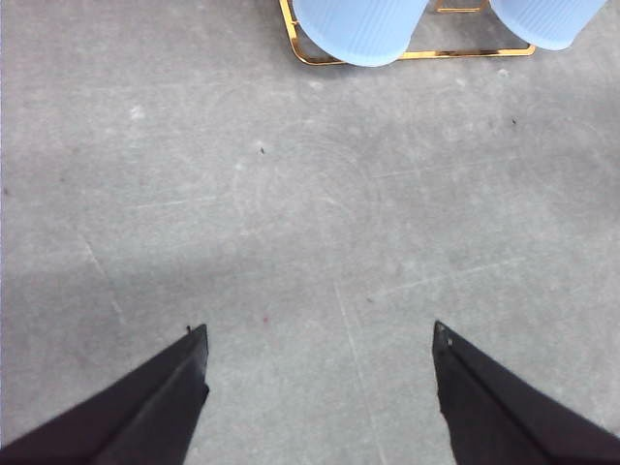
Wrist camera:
From the camera's viewpoint, the farther of pixel [51, 122] and pixel [505, 171] is pixel [505, 171].
Pixel [353, 417] is at a depth of 0.263m.
Pixel [51, 122] and pixel [445, 269] sit about 0.268m from each other.
The real-world distance between pixel [505, 171] and pixel [248, 357] is approximately 0.244m.
Pixel [207, 87] and pixel [248, 357] differ in depth, and the closer of them is pixel [248, 357].
The z-distance from the camera to pixel [445, 269] is 0.310m.
Pixel [496, 146] sits 0.357m from the camera.
